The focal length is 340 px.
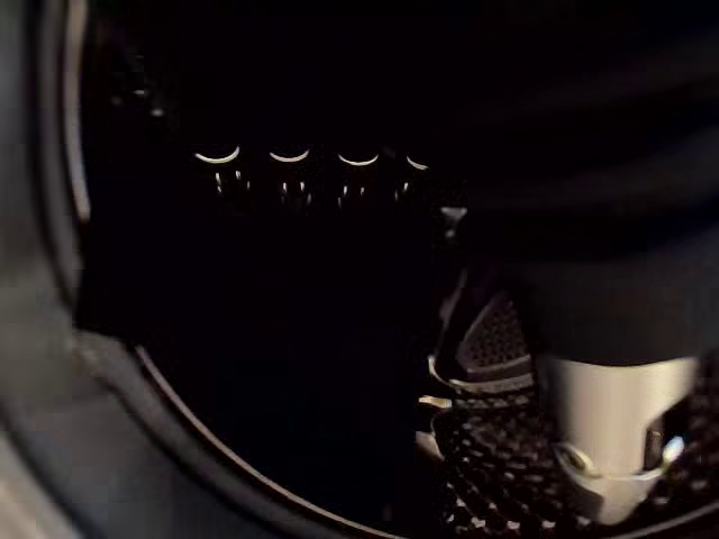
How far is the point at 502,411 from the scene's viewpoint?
12.2cm

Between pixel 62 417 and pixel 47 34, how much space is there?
0.087 meters

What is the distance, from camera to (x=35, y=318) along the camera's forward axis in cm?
7.9

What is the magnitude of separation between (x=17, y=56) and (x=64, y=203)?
0.032 metres

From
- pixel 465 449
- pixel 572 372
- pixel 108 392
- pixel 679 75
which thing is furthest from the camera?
pixel 465 449

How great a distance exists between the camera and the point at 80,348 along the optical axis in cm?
8.7

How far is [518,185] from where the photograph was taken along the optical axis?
0.053 metres

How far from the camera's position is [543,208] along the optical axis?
5.3 centimetres

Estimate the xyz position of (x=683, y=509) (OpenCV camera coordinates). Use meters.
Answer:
(0.121, 0.086, 0.126)

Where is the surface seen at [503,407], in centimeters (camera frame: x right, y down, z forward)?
(5.0, 4.5, 12.3)

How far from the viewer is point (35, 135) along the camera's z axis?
0.256 ft

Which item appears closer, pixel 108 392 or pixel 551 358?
pixel 551 358

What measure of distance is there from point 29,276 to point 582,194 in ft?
0.374

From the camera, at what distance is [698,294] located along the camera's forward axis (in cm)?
5.3

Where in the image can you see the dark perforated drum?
(494, 473)

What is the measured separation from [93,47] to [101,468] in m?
0.099

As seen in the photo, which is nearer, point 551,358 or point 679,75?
point 679,75

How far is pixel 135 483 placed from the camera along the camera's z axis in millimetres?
82
